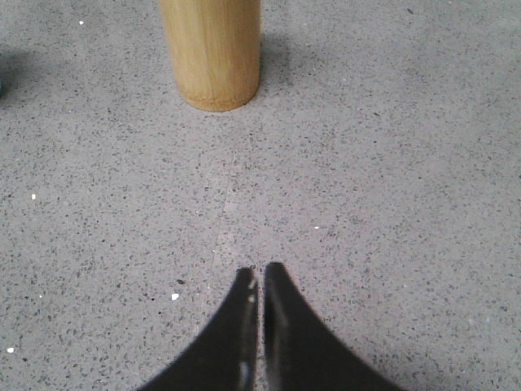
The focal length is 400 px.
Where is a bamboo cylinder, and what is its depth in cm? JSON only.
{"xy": [212, 34], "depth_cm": 30.4}
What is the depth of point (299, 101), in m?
0.376
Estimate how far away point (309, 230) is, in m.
0.297
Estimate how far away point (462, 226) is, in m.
0.301
